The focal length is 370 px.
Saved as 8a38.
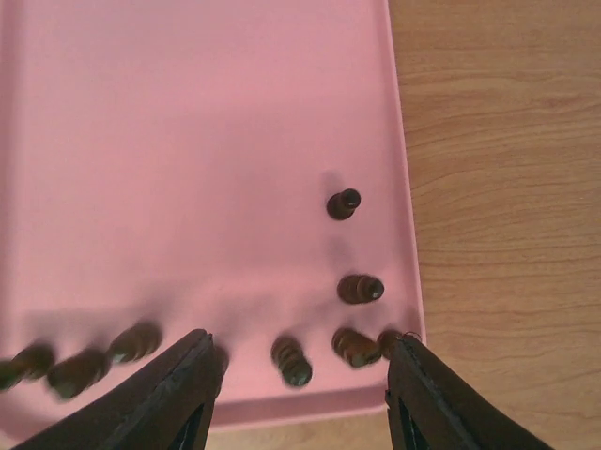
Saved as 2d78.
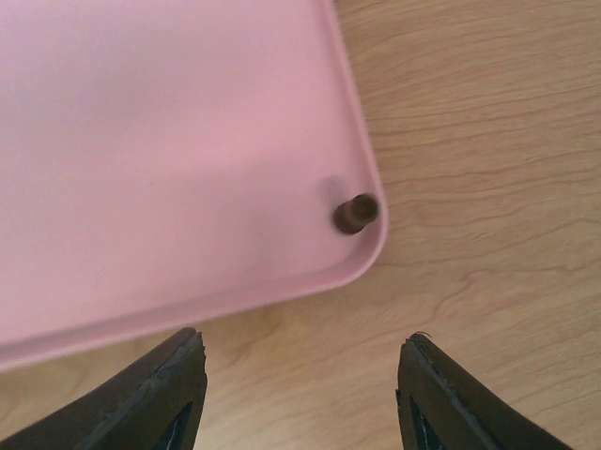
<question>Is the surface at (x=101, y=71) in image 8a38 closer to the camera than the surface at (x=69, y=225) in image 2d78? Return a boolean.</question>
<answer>False</answer>
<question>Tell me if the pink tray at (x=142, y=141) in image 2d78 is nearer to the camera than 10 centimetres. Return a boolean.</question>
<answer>False</answer>
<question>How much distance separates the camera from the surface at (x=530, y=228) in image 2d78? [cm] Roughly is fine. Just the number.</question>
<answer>21</answer>
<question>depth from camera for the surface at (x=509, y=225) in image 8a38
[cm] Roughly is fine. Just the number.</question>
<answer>23</answer>
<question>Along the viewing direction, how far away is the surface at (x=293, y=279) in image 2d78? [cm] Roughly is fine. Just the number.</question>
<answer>18</answer>
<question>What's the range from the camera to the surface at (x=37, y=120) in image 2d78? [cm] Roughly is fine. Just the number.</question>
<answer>18</answer>
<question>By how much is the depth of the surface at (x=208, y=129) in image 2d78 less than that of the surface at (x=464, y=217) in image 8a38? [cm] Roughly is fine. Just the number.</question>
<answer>4</answer>
